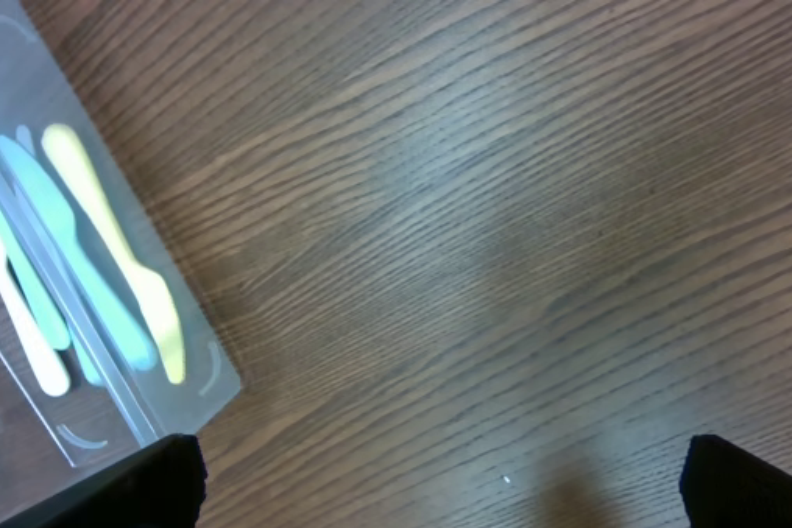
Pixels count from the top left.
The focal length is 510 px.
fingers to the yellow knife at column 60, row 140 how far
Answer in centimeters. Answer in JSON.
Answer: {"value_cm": 33.1}
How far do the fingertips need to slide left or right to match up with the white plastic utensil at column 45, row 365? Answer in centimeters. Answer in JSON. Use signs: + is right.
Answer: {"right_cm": -26.9}
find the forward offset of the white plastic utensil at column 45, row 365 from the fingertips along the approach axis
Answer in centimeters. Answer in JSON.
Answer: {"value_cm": 21.5}
